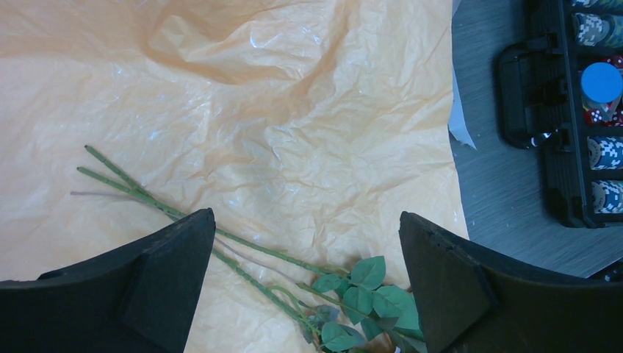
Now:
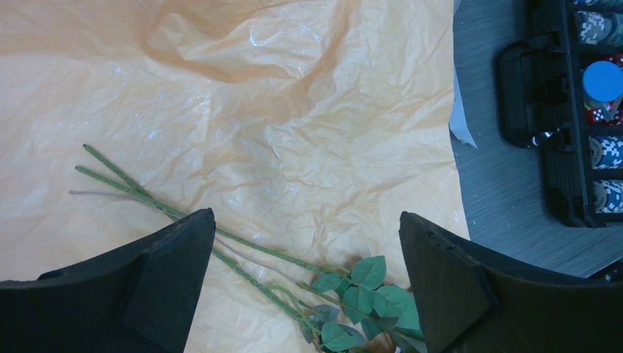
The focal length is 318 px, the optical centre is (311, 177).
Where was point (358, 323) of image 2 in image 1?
[358, 324]
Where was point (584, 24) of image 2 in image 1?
[582, 26]
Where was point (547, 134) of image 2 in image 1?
[546, 135]
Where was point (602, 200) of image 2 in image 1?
[600, 200]
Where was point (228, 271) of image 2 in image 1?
[229, 271]
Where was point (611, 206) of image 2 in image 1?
[610, 206]
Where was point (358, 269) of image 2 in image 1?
[357, 269]
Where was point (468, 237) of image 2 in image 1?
[467, 237]
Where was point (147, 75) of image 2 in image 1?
[148, 77]
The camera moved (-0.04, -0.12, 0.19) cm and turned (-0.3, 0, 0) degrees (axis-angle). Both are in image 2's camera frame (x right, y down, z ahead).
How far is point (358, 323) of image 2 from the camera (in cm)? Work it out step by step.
Same point in image 1: (358, 324)
Lens distortion: small
Without the rotation = (358, 324) rotated by (0.3, 0, 0) degrees = (358, 322)
Shift in y = 322 − 323 = -1 px, too small to triangulate
Depth ≈ 33.9 cm
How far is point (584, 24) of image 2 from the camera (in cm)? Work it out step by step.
Same point in image 1: (582, 26)
Lens distortion: small
Without the rotation = (582, 26) rotated by (0.3, 0, 0) degrees = (583, 24)
Shift in x = 583 − 584 = -1 px, too small to triangulate
Depth ≈ 37.6 cm
